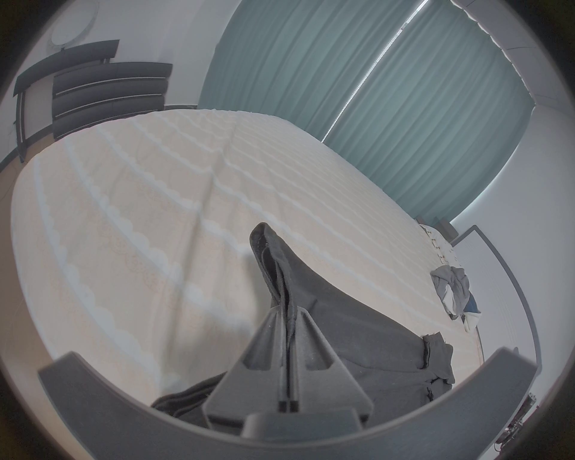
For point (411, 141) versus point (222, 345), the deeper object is point (411, 141).
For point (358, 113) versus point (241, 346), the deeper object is point (358, 113).
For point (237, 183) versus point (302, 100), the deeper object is point (302, 100).
